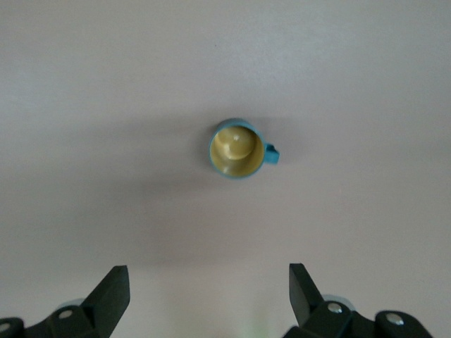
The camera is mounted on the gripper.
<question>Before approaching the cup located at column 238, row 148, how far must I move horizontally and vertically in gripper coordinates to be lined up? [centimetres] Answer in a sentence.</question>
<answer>Move the gripper 3.4 cm to the right and 6.1 cm up.</answer>
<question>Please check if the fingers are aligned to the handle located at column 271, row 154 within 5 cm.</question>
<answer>No</answer>
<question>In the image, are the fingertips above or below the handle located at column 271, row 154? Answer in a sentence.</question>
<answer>In the image, the fingertips are below the handle located at column 271, row 154.</answer>
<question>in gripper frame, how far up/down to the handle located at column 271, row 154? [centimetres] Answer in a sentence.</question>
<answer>Move the gripper 5.2 cm up.</answer>
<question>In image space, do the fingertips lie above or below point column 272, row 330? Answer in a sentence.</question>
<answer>In the 2D image, the fingertips are above point column 272, row 330.</answer>
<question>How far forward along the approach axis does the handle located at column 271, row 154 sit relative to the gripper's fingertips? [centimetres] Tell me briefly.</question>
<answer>29.0 cm or so.</answer>
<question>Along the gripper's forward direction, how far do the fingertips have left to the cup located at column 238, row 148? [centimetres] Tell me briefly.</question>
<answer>32.6 cm ahead.</answer>
